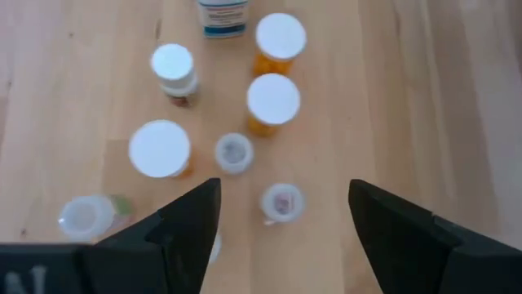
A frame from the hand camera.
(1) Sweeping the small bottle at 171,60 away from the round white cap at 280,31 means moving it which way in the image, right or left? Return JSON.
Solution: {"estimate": "left"}
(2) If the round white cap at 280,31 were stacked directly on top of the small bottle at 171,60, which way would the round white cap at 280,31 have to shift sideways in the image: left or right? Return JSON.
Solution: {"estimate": "left"}
